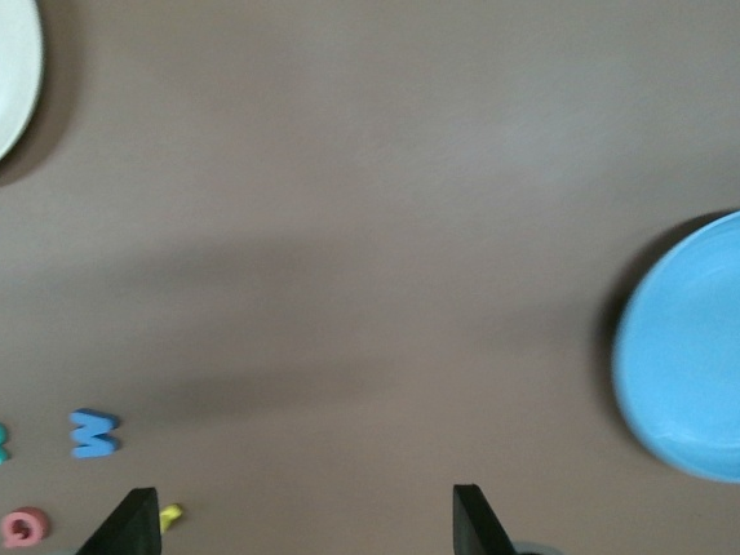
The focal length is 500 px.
[INFO] offset to the blue plate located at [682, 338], gripper frame: 25.9 cm to the right, 1.8 cm up, 19.3 cm forward
